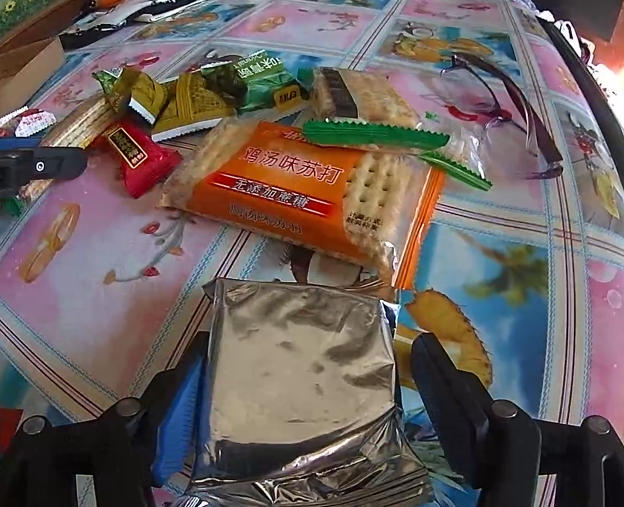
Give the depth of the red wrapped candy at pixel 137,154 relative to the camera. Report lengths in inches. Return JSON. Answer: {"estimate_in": 6.6}
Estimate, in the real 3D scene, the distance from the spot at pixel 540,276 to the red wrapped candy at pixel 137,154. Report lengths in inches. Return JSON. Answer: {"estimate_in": 8.2}
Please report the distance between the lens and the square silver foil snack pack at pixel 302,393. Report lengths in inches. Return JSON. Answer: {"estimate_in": 3.5}
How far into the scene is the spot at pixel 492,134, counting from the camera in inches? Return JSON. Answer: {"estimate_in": 7.3}
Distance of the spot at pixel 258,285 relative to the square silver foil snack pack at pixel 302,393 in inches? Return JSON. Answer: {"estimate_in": 1.5}
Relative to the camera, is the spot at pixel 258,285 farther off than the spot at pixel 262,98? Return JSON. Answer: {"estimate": false}
